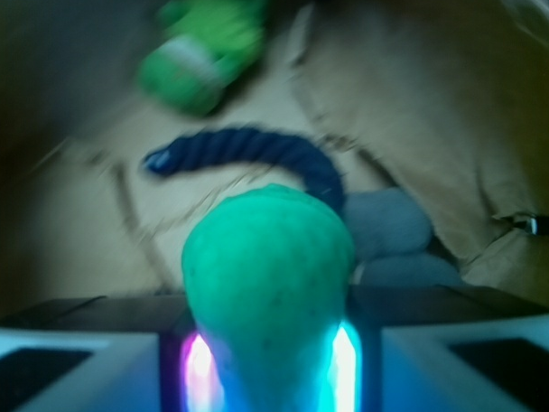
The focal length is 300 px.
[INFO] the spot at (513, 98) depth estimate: 12.4 centimeters
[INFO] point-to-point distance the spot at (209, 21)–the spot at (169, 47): 2.2 centimeters
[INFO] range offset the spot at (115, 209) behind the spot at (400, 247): 2.8 centimeters
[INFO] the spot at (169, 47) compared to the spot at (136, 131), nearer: the spot at (169, 47)
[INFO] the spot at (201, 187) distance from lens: 14.7 centimeters
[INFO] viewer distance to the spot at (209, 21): 13.1 centimeters
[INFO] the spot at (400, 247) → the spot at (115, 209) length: 13.1 centimeters
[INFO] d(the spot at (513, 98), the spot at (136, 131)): 17.7 centimeters
